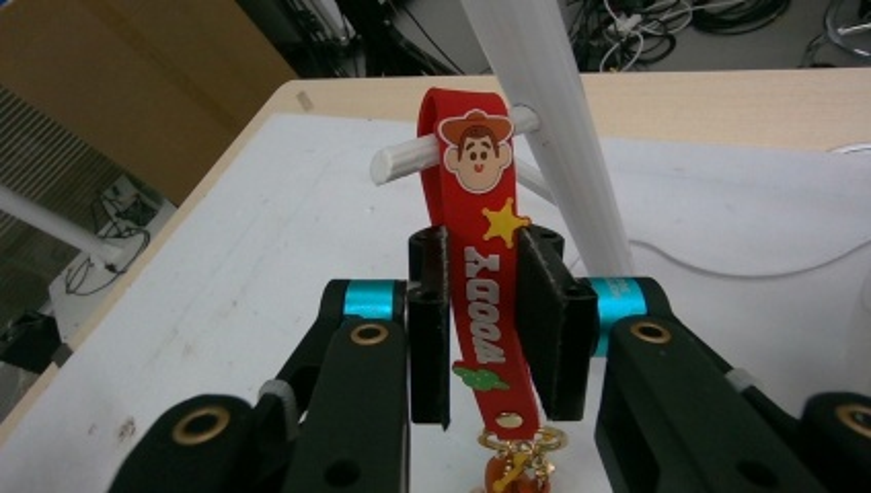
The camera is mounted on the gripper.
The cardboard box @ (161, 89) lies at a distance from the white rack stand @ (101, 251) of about 78 cm.
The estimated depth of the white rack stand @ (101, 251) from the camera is 182 cm.
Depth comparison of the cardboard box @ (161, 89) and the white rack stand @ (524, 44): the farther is the cardboard box.
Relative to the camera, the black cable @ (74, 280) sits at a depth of 195 cm.
